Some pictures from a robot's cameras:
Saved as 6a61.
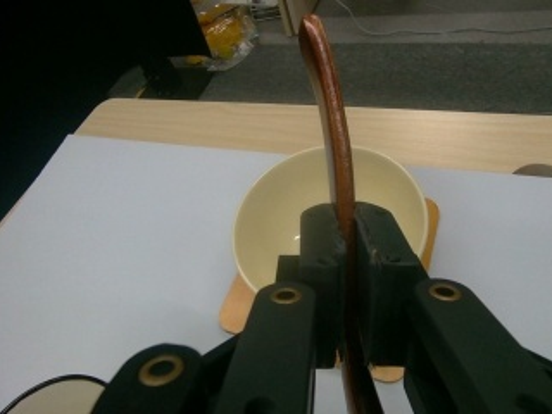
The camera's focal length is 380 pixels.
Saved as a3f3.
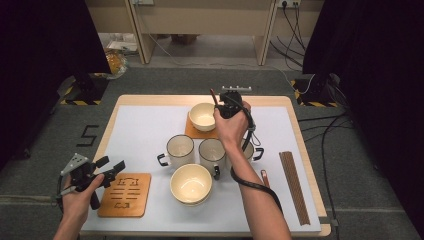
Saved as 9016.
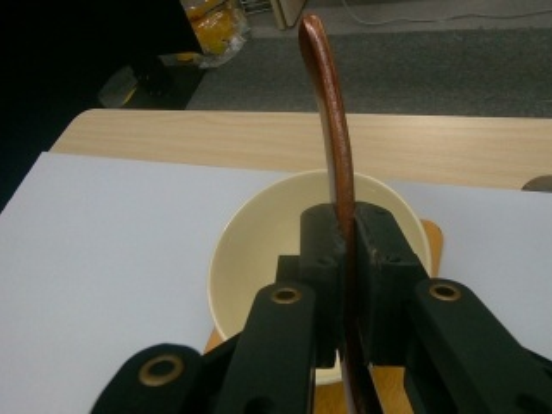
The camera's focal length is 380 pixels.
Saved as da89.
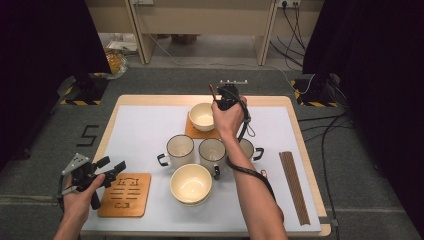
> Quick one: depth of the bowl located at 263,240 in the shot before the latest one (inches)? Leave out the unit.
9.6
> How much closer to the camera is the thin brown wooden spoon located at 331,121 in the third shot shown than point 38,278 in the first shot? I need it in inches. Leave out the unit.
10.7
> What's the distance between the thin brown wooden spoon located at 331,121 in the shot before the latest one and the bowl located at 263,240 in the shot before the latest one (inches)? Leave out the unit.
6.2
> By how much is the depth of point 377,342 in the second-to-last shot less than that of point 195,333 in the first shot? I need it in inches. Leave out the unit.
8.2
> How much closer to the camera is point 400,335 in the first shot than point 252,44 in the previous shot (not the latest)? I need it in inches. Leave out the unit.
61.1
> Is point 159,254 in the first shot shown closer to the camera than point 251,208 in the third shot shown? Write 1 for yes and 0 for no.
0
